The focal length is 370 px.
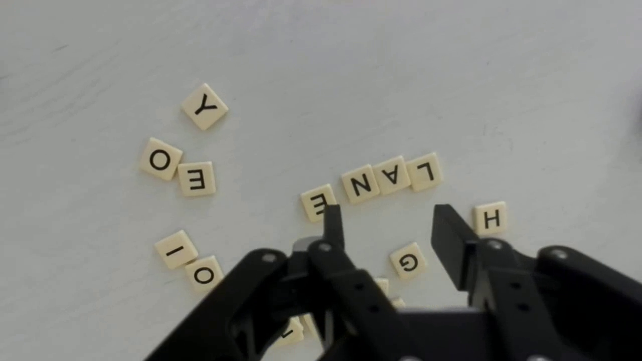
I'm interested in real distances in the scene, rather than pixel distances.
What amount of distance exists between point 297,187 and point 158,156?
78 millimetres

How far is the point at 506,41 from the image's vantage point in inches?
8.10

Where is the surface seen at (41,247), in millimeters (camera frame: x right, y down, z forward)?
(-161, 37, 211)

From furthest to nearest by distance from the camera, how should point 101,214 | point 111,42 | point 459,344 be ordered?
point 101,214, point 111,42, point 459,344

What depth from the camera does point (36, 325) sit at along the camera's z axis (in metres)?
0.222

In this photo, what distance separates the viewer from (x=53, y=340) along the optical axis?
0.226 m

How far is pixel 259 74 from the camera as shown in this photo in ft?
0.652

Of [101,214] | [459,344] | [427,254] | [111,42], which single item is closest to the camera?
[459,344]

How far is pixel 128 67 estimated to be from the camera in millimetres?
192

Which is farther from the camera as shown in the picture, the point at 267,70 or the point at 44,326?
the point at 44,326

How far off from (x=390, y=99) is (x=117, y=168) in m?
0.157

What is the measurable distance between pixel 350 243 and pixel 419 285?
0.055 metres

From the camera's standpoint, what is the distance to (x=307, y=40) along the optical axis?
197 mm

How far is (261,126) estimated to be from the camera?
0.205 metres

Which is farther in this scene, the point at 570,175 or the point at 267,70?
the point at 570,175

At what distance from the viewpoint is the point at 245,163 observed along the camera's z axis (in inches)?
8.24

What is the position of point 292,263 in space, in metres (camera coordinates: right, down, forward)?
(-0.010, 0.027, 0.125)

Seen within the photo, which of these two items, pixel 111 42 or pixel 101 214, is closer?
pixel 111 42

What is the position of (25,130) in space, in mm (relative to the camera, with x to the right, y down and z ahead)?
(-158, -28, 196)

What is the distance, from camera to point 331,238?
13.3cm

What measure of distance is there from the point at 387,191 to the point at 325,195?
1.47 inches

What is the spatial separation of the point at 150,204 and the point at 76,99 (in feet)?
0.218

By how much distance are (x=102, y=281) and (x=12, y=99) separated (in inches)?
4.33
